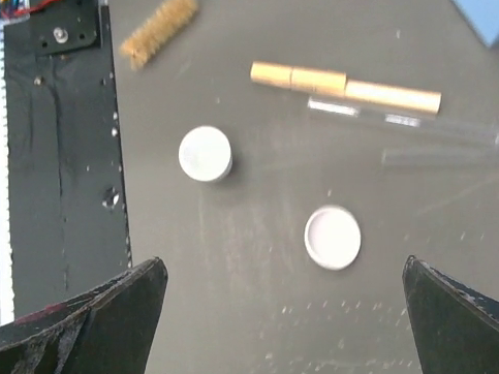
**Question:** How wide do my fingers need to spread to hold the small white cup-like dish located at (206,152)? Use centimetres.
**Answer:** I'd say 4.5 cm.

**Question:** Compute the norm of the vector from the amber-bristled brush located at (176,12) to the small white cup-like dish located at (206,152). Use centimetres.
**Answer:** Somewhere around 15.6 cm.

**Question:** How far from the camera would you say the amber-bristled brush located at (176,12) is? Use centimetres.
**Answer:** Somewhere near 39.5 cm.

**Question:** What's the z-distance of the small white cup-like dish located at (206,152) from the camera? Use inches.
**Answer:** It's 13.8 in away.

